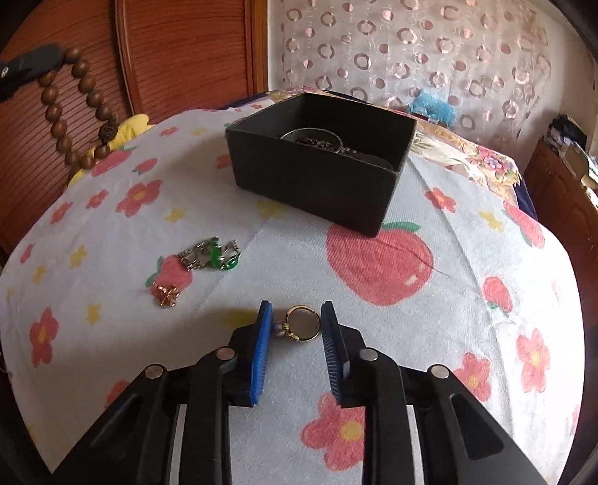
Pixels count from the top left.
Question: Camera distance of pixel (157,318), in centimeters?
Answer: 12.2 cm, roughly.

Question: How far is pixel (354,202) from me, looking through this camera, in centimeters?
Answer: 15.0 cm from the camera.

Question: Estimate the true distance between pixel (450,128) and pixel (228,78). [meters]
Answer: approx 1.603 m

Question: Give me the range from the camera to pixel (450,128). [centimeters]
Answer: Its depth is about 141.9 cm.

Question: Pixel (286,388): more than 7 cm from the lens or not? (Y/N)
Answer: Y.

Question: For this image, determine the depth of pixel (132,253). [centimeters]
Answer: I'd estimate 15.4 cm.

